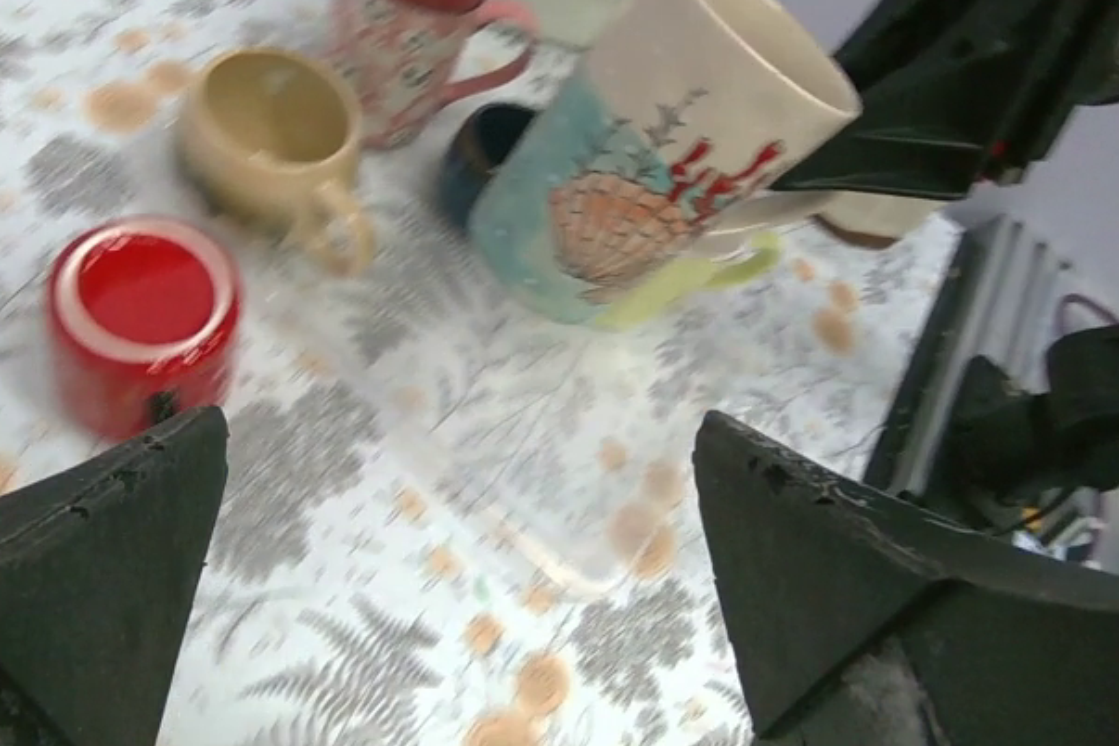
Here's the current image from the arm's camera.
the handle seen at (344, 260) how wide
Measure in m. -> about 0.042 m
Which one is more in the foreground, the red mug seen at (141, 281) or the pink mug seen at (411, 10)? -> the red mug
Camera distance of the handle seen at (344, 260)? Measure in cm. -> about 43.3 cm
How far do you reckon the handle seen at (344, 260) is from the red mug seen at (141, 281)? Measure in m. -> about 0.113 m
